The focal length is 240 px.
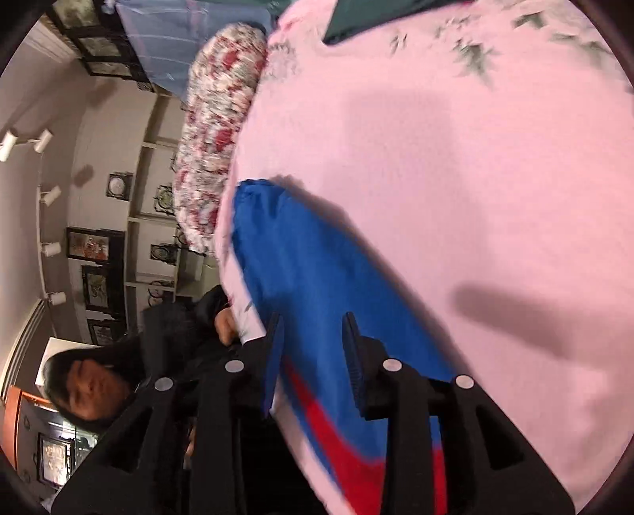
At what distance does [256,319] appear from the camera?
386mm

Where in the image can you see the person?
(91,380)

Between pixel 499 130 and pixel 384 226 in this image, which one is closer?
pixel 499 130

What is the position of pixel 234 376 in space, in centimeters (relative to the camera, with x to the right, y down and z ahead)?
(-2.6, 3.8, 7.0)

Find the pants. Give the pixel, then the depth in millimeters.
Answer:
[317, 285], 223 millimeters

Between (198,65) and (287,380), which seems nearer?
(287,380)

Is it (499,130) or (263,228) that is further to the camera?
(263,228)

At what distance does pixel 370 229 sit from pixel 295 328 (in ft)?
0.427

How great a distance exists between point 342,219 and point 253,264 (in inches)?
5.99

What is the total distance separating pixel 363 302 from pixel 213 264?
91.11 inches

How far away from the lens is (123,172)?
1805mm

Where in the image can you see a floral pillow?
(222, 131)

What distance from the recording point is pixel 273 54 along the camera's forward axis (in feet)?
1.730

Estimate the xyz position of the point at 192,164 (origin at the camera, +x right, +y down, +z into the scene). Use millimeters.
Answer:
(-421, -326, 727)

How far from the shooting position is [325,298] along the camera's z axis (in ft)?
0.707

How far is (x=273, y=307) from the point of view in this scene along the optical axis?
29.4 cm

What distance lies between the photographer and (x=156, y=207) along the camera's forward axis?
2.129m

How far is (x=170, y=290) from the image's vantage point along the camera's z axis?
2.426m

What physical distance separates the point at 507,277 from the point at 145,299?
3.062 m

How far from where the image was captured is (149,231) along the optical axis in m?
2.157
